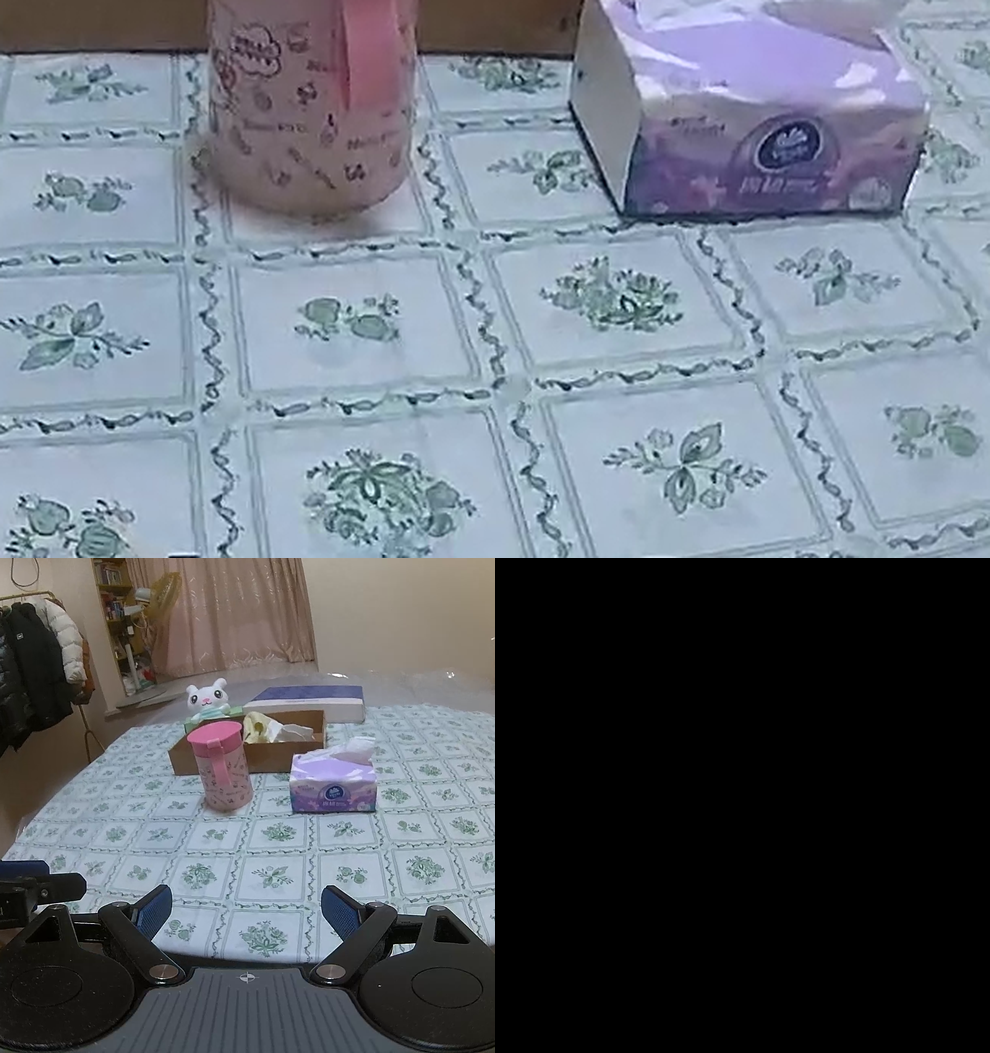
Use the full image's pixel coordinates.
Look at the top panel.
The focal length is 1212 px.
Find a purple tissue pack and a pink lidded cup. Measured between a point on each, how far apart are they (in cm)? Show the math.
Purple tissue pack: at (755, 114), depth ≈ 47.5 cm
Pink lidded cup: at (314, 24), depth ≈ 44.1 cm
Offset in the image plane ≈ 17.8 cm
Depth offset = 47.5 - 44.1 = 3.4 cm
Distance = √(offset in the image plane² + depth offset²) = √(17.8² + 3.4²) = 18.1 cm
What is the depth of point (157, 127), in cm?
53.5
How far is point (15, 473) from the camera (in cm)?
37.6
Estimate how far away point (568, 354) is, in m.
0.44
